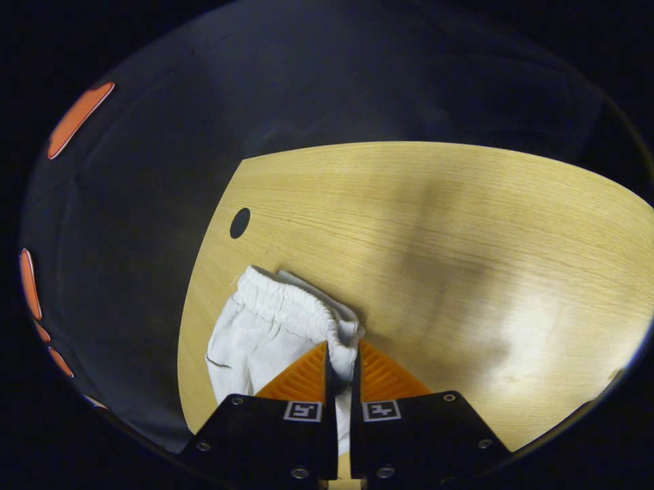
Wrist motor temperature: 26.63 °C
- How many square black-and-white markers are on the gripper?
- There are two square markers on the gripper.
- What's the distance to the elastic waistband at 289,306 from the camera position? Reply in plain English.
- The image puts the elastic waistband at 289,306 at a depth of 17.5 centimeters.
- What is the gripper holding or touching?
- a white garment's gathered edge
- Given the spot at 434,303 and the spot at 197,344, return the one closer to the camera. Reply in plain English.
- Of the spot at 197,344 and the spot at 434,303, the one nearer the lens is the spot at 434,303.
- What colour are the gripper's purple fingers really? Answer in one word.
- Orange
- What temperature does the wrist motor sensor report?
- The wrist motor temperature is 26.63 °C.
